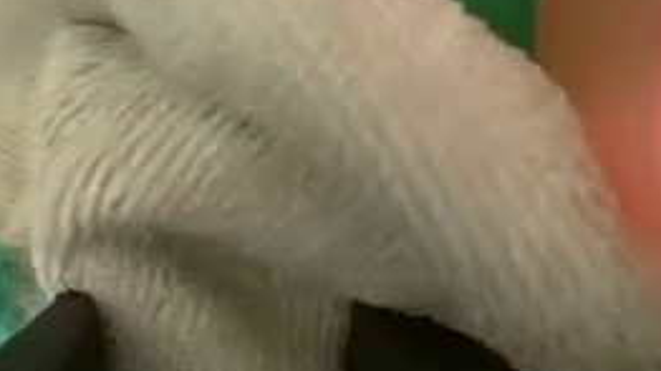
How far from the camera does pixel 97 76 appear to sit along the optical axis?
10.1 cm

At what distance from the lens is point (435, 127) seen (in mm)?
89

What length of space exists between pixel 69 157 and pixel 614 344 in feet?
0.208

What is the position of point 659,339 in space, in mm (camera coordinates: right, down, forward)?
(32, 15, 89)

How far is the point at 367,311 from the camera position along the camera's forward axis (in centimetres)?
10.1

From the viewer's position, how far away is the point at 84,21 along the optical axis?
10.5 centimetres

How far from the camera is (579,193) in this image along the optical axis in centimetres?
8.9

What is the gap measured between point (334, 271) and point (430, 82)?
0.024 metres

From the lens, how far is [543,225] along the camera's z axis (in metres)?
0.088

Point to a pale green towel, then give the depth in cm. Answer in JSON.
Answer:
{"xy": [182, 150], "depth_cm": 9.5}

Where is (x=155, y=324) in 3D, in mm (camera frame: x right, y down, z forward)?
(-21, 17, 96)

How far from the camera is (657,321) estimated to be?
0.088 m

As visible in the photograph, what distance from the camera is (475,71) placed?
92 millimetres

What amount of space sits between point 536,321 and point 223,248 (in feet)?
0.116

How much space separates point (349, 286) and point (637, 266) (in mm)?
30
